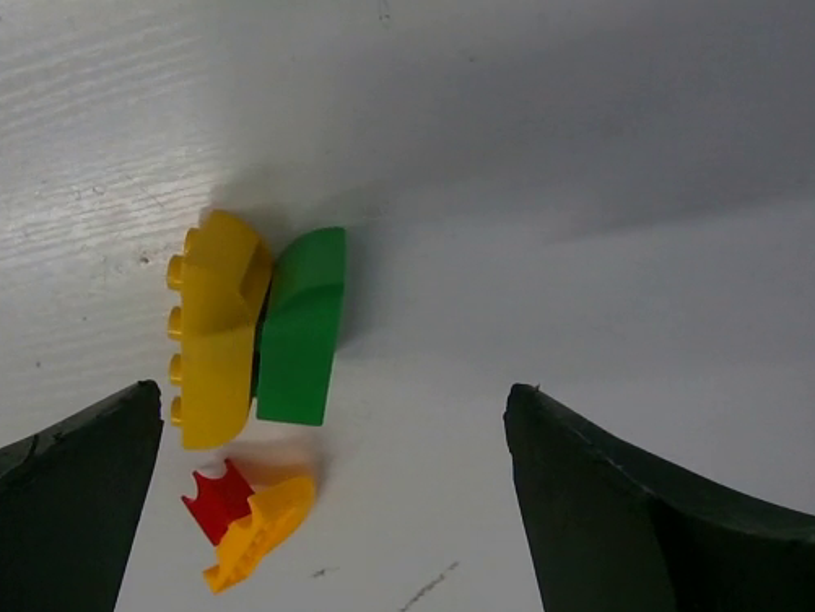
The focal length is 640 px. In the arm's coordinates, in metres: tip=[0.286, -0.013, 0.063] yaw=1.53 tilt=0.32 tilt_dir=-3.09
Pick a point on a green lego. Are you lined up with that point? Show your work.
Green lego: pixel (305, 301)
Where the gripper would land: (335, 347)
Gap right in the image ≈ -0.008 m
Gap up in the image ≈ 0.014 m
Image right, in the arm's axes = (cos(yaw), sin(yaw)) = (cos(1.53), sin(1.53)) = (0.041, 0.999)
Image up, in the arm's axes = (-sin(yaw), cos(yaw)) = (-0.999, 0.041)
Move = gap right * image right + gap up * image up = -0.008 * (0.041, 0.999) + 0.014 * (-0.999, 0.041) = (-0.014, -0.007) m
Goal = tip + move = (0.286, -0.013) + (-0.014, -0.007) = (0.272, -0.020) m
Distance to move = sqrt((-0.014)^2 + (-0.007)^2) = 0.016 m
Lined up (within 0.02 m)? 0.016 < 0.02, so yes
